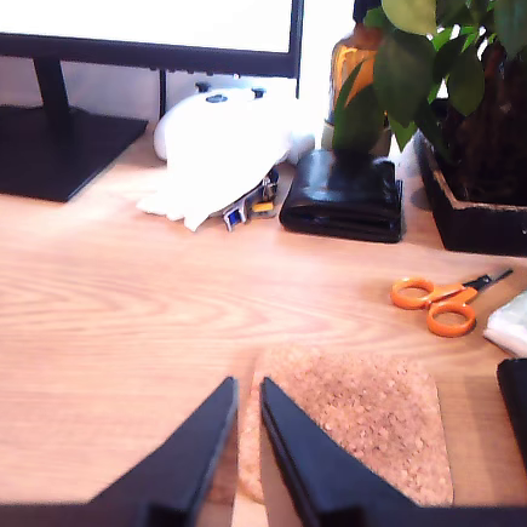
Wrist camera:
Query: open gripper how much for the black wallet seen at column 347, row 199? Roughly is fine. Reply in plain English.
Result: The breadth of the black wallet seen at column 347, row 199 is about 9 cm.
